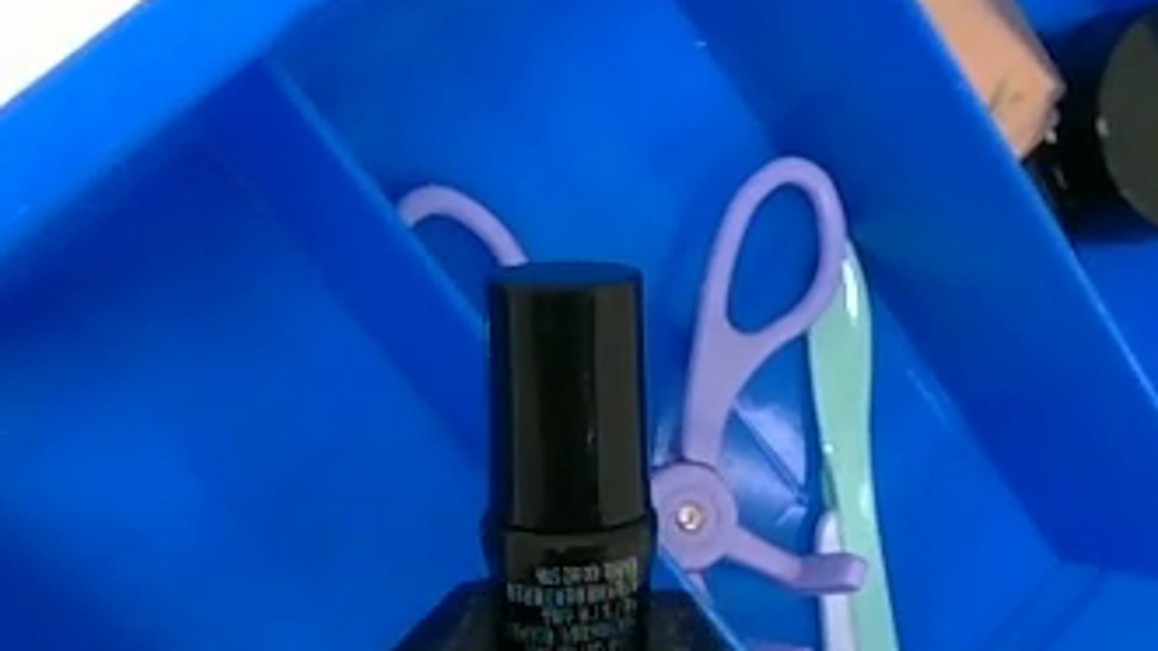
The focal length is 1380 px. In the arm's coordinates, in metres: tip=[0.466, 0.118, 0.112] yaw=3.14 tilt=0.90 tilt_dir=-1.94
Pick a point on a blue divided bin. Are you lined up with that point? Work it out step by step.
Blue divided bin: pixel (61, 484)
Spot straight below the gripper: (572, 617)
Error right in the picture ~ -0.049 m
Error up in the picture ~ 0.010 m
Picture right, in the arm's axes = (cos(yaw), sin(yaw)) = (cos(3.14), sin(3.14)) = (-1.000, 0.002)
Picture up, in the arm's axes = (-sin(yaw), cos(yaw)) = (-0.002, -1.000)
Move = error right * picture right + error up * picture up = -0.049 * (-1.000, 0.002) + 0.010 * (-0.002, -1.000) = (0.049, -0.010) m
Target = tip + move = (0.466, 0.118) + (0.049, -0.010) = (0.515, 0.108) m
Distance to move = sqrt(0.049**2 + (-0.010)**2) = 0.050 m
Lined up (within 0.02 m)? 0.050 >= 0.02, so no
